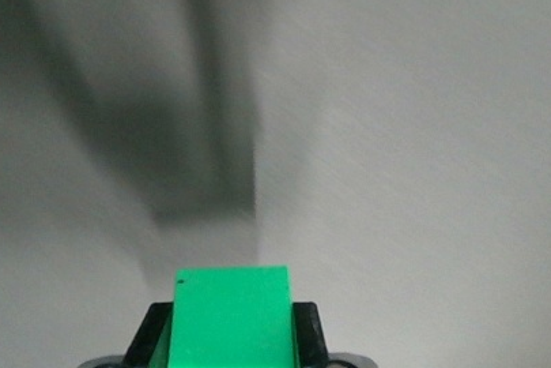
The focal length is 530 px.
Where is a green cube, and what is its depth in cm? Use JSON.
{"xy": [231, 364], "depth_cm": 13.3}
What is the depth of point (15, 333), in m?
0.218
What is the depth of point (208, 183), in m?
0.169
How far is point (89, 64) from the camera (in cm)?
13.3
